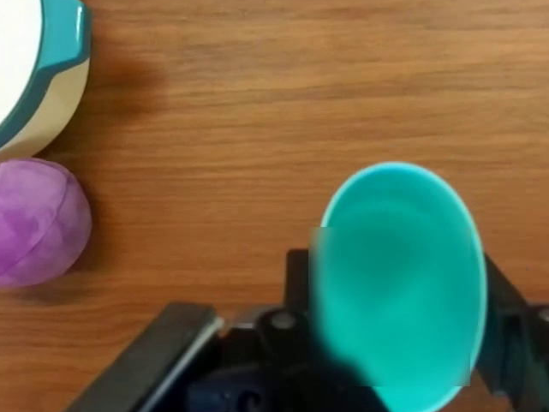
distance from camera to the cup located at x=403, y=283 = 14.7 centimetres
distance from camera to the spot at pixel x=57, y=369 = 34.3 centimetres
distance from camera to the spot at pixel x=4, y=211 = 28.7 centimetres
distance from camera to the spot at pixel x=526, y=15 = 30.5 centimetres
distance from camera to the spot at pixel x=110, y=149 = 34.2 centimetres
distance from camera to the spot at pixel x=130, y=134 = 34.0 centimetres
